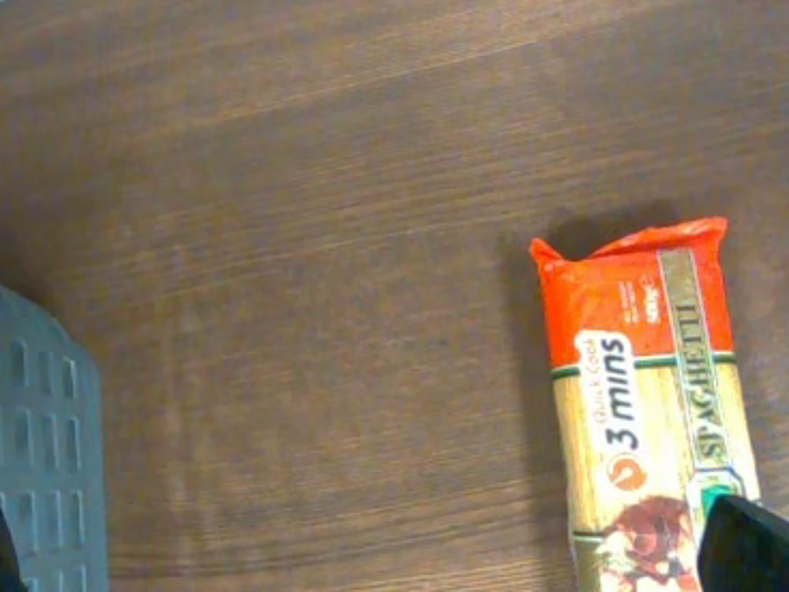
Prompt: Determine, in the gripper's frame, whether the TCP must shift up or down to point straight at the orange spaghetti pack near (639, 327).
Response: Down.

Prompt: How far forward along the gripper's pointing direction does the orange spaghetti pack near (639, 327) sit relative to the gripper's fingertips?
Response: 21.4 centimetres.

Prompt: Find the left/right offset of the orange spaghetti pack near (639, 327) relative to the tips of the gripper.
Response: 13.0 centimetres to the right.

